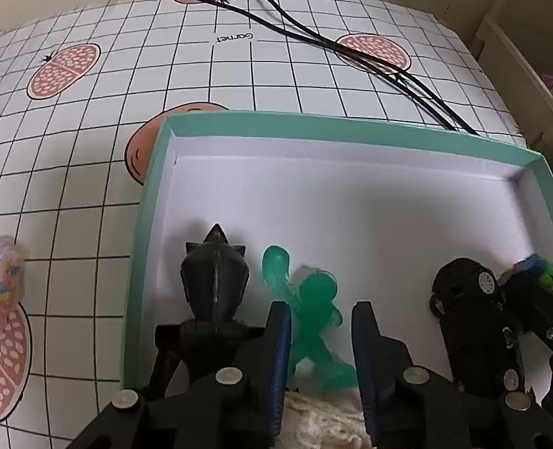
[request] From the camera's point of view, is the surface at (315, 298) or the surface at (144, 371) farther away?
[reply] the surface at (315, 298)
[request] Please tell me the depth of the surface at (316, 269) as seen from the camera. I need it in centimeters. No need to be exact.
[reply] 15 centimeters
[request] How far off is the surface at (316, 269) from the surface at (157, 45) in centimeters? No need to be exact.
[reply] 21 centimeters
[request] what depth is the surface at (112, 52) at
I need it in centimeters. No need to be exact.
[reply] 23 centimeters
